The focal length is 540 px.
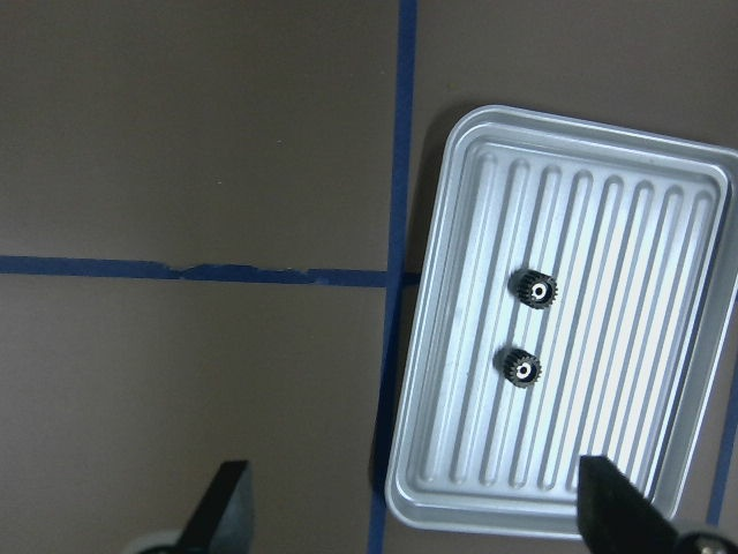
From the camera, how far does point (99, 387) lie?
31.3 cm

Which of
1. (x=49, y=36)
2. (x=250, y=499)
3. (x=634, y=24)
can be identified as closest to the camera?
(x=250, y=499)

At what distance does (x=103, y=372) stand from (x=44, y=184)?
0.361 feet

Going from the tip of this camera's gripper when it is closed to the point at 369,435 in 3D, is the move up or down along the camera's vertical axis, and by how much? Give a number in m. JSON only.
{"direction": "down", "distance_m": 0.042}

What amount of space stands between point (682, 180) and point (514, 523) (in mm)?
241

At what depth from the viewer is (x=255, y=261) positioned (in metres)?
0.310

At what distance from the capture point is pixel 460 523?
34.2cm

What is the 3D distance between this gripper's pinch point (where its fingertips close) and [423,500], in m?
0.204

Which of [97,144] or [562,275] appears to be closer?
[97,144]

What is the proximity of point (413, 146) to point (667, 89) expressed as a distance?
15.7 centimetres

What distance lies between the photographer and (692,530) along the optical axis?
0.364 meters

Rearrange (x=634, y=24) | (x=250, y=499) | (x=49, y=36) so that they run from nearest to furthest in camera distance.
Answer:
(x=250, y=499) → (x=49, y=36) → (x=634, y=24)

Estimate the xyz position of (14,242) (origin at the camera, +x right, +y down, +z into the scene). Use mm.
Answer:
(-197, -19, 294)

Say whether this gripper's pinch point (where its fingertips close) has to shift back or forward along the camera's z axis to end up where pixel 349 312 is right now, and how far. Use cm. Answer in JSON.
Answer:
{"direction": "forward", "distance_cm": 16.1}

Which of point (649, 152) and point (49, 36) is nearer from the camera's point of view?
point (49, 36)

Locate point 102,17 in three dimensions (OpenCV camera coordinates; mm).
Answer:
(-141, -136, 280)

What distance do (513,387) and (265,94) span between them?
230mm

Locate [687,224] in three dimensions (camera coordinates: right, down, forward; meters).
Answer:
(0.197, -0.033, 0.333)

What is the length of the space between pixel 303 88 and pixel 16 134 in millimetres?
155

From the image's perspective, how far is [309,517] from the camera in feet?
1.119

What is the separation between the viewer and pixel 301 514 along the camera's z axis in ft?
1.116

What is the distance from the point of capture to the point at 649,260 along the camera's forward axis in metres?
0.335

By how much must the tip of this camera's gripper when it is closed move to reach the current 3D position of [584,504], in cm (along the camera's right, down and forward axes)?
(4.4, 0.2, -1.9)

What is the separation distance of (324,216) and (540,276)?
0.132 meters

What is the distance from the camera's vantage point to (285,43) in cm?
29.2

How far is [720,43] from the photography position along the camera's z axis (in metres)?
0.318

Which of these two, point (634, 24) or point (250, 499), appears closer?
point (250, 499)
